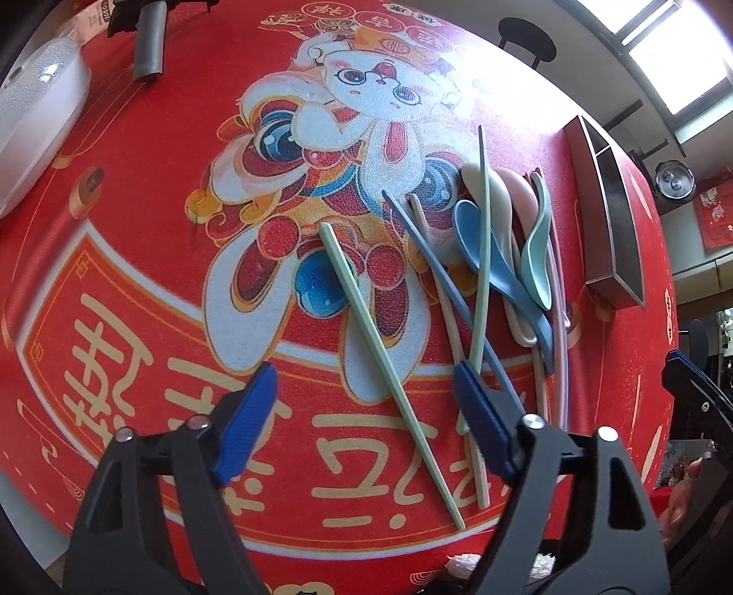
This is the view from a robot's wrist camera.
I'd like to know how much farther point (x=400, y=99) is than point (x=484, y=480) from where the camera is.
~60 millimetres.

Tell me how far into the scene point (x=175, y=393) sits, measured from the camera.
~122 millimetres.

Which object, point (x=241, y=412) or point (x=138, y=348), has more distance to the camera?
Point (x=138, y=348).

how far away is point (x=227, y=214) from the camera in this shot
~150 millimetres.

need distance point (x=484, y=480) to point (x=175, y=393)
~200 millimetres.

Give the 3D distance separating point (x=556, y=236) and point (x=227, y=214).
~264 millimetres.

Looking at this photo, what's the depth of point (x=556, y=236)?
~212 millimetres.

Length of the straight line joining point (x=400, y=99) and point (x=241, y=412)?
~259 millimetres.

